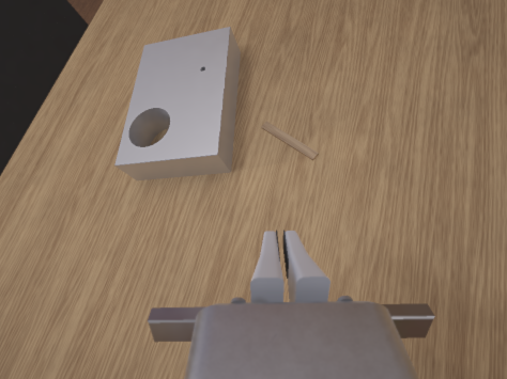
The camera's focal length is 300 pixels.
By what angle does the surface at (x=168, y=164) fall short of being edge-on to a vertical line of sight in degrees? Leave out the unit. 2
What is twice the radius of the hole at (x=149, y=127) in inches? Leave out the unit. 2
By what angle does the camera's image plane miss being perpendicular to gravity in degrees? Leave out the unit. 28
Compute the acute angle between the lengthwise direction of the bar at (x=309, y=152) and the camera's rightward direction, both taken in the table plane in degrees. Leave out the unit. 43
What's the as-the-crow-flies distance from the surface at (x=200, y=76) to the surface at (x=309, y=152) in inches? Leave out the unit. 6
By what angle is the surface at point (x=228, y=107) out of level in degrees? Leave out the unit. 90
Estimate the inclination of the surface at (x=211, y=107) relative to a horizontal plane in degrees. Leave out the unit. 0
